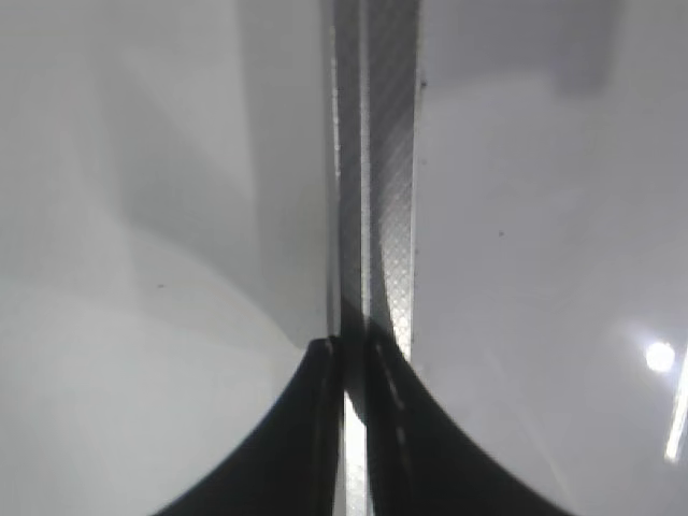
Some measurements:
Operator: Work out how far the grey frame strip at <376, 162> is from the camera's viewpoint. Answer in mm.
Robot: 116mm
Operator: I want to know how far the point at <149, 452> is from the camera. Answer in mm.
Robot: 145mm
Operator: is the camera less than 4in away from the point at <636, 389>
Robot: no
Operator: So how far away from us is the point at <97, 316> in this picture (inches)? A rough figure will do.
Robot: 5in
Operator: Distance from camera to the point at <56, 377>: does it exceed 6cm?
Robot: yes
